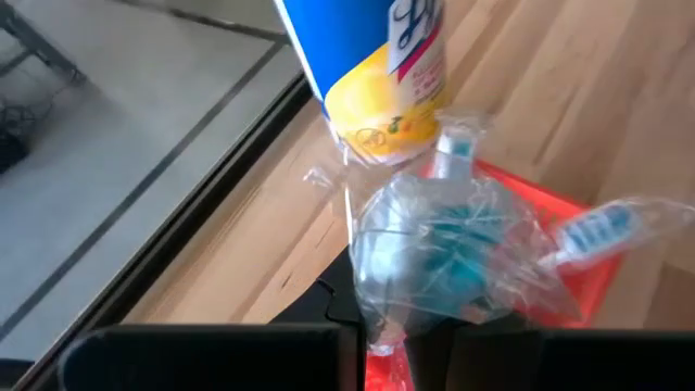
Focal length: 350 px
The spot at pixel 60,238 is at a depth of 172.0 cm.
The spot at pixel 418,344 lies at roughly 7.7 cm from the camera.
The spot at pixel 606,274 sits 16.8 cm from the camera.
